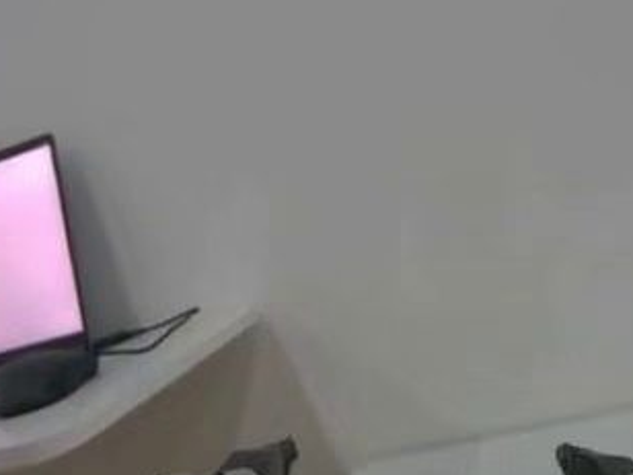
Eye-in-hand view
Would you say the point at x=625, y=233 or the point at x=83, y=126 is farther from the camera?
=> Looks like the point at x=83, y=126.
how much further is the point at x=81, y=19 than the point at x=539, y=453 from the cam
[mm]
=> The point at x=81, y=19 is farther by 166 mm.
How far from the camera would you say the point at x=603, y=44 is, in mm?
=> 630 mm, roughly.
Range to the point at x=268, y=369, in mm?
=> I'd estimate 789 mm.
